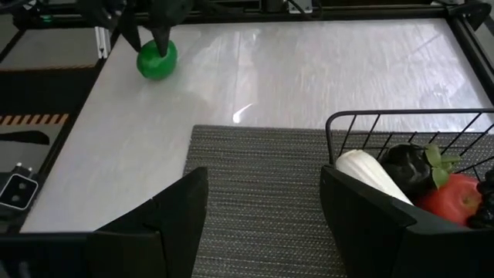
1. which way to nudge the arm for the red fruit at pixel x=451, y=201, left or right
Right.
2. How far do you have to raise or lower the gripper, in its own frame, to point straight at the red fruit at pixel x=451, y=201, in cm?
10.9 centimeters down.
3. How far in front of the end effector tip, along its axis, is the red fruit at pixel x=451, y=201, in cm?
13.5 centimeters.
